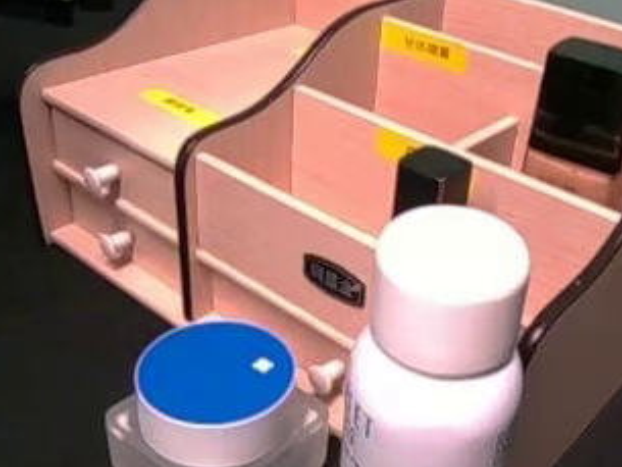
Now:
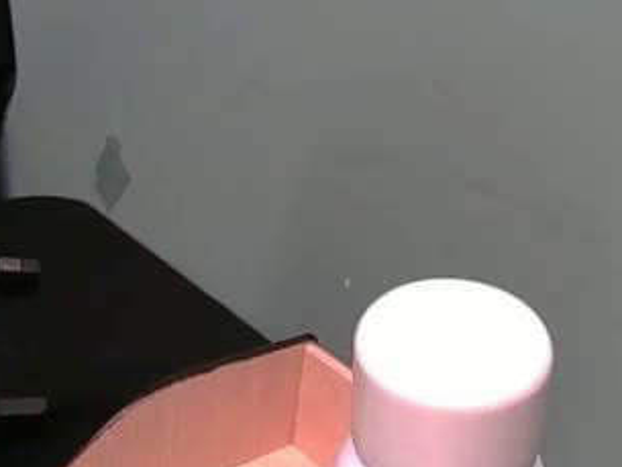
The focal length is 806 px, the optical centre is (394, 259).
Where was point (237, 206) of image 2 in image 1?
out of view
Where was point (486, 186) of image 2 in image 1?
out of view
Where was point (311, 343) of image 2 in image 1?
out of view
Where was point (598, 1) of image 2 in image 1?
out of view
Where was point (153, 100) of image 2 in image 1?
out of view
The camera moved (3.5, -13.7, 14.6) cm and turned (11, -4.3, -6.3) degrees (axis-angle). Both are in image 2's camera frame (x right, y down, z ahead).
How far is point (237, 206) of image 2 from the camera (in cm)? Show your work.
In image 1: out of view, so can't triangulate
Depth by eye ≈ 63.8 cm
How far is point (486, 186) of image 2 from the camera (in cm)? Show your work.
In image 1: out of view, so can't triangulate
Depth by eye ≈ 45.7 cm
